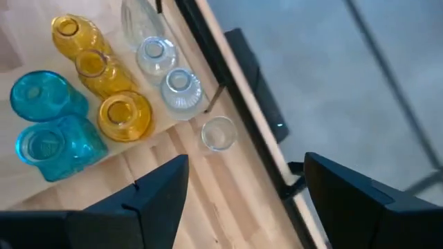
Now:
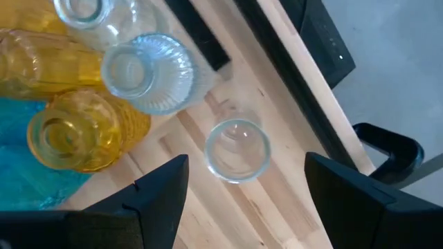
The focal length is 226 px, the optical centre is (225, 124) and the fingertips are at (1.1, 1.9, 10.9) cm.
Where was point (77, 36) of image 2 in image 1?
[143, 64]
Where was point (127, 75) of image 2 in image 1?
[178, 81]
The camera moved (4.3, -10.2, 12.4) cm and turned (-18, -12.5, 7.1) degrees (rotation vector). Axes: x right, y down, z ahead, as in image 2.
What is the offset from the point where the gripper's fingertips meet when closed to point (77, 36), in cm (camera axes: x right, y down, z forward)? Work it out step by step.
In image 1: (143, 64)
Lens distortion: small
Corrected for the turn = (143, 64) rotated by (18, 12.5, -7.1) degrees = (177, -6)
Shift in x = 177 - 77 = 100 px
Pixels from centre = 177 - 225 = -48 px
Depth = (focal length × move right - pixels from centre × move ahead) / shift = (226 × 4.3 - (-48) × 12.4) / 100 = (971.8 - (-595.2)) / 100 = 1567 / 100 = 15.7 cm
Right of the camera = (x - centre x) × depth / focal length = (77 - 225) × 15.7 / 226 = -10.3 cm
Down from the camera = (y - centre y) × depth / focal length = (36 - 124) × 15.7 / 226 = -6.1 cm
Offset = (right, down, depth) - fingertips = (-10.3, -6.1, 15.7) - (1.1, 1.9, 10.9) = (-11.4, -8.0, 4.8) cm
Would the fingertips close on that exact spot? no
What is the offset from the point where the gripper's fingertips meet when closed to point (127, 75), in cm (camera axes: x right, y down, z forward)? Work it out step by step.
In image 1: (178, 81)
Lens distortion: small
Corrected for the turn = (178, 81) rotated by (18, 12.5, -7.1) degrees = (216, 6)
Shift in x = 216 - 127 = 89 px
Pixels from centre = 216 - 225 = -9 px
Depth = (focal length × move right - pixels from centre × move ahead) / shift = (226 × 4.3 - (-9) × 12.4) / 89 = (971.8 - (-111.6)) / 89 = 1083.4 / 89 = 12.2 cm
Right of the camera = (x - centre x) × depth / focal length = (127 - 225) × 12.2 / 226 = -5.3 cm
Down from the camera = (y - centre y) × depth / focal length = (75 - 124) × 12.2 / 226 = -2.6 cm
Offset = (right, down, depth) - fingertips = (-5.3, -2.6, 12.2) - (1.1, 1.9, 10.9) = (-6.4, -4.5, 1.3) cm
Would the fingertips close on that exact spot? no
